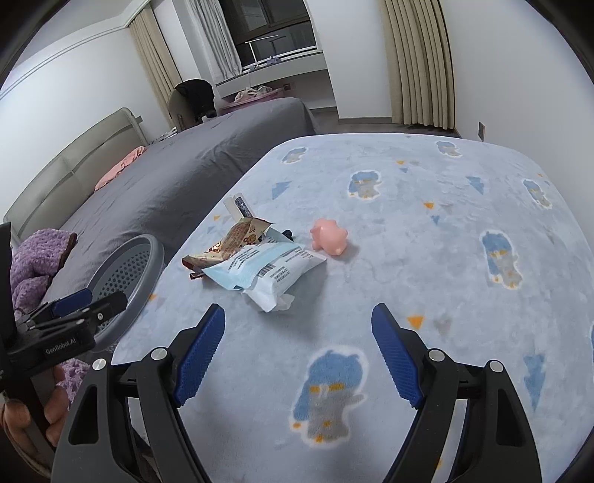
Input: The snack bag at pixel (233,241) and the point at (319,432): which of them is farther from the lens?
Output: the snack bag at pixel (233,241)
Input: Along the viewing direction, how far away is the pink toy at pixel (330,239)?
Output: 0.243 m
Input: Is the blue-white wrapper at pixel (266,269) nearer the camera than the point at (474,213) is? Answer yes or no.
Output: yes
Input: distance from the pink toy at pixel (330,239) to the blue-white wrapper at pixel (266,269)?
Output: 0.084 m
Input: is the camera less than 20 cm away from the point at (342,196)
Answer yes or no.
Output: no
